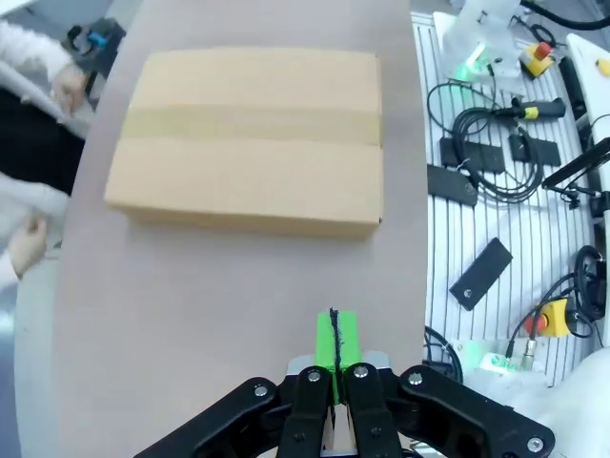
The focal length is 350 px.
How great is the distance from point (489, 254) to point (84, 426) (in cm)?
81.0

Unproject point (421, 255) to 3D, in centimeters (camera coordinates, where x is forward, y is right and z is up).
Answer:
(48.4, 17.3, -3.2)

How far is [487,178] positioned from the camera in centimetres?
66.0

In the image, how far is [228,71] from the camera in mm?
437

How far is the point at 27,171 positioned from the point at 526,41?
4.184ft

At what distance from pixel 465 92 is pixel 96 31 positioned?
60.58 inches

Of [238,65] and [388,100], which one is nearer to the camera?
[238,65]

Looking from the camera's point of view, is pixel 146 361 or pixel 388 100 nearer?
pixel 146 361

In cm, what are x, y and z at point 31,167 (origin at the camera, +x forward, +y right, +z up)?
(49.6, -50.8, 12.3)

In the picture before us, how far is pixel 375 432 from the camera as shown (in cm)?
7.6

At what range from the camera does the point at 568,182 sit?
65.7 cm

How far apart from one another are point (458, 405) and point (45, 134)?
0.728 m

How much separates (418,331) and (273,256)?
0.236 metres

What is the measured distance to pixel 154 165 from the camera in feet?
1.333

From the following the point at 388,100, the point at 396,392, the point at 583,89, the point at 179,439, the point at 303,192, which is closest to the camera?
the point at 179,439

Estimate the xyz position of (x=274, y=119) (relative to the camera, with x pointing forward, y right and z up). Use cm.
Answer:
(41.8, -3.5, 14.3)

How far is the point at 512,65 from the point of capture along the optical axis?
681mm

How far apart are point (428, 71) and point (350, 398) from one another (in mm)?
819

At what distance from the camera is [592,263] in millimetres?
596

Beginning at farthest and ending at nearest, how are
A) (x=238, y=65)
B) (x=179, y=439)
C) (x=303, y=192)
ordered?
(x=238, y=65), (x=303, y=192), (x=179, y=439)

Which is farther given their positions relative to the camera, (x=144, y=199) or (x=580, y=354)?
(x=580, y=354)

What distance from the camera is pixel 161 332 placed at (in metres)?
0.465

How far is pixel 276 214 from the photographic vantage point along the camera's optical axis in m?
0.393
